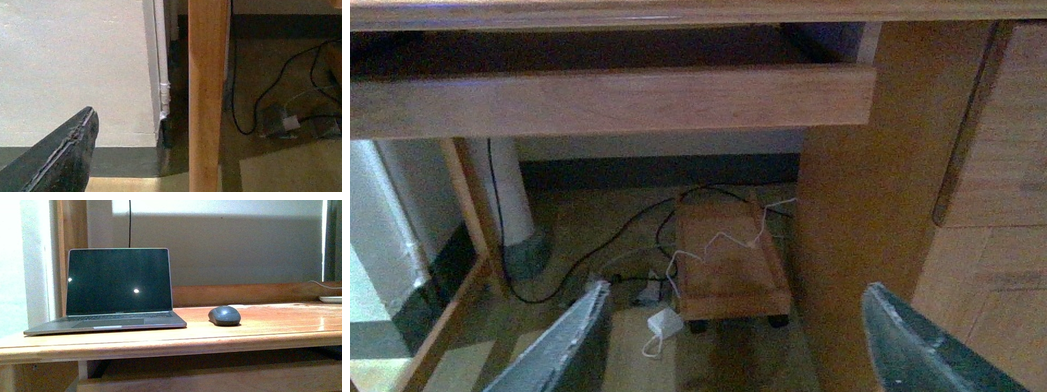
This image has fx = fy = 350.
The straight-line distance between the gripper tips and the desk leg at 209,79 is 28.4 cm.
